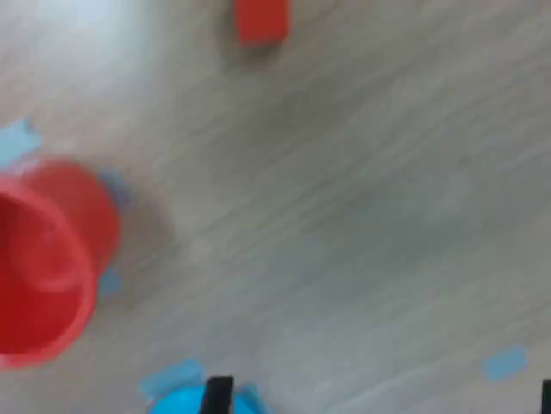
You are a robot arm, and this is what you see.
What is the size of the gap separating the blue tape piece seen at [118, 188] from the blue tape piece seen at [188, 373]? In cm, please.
11.2 cm
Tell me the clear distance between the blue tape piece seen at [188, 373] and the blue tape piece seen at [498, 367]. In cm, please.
18.8 cm
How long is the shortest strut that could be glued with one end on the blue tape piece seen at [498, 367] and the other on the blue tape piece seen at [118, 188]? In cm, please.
25.3 cm
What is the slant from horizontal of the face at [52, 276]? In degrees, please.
11°
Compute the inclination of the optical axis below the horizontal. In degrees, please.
71°
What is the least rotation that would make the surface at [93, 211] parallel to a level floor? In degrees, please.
86°
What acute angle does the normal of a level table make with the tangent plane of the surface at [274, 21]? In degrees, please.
87°
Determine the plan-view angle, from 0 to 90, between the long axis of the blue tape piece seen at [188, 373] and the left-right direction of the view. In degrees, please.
22°
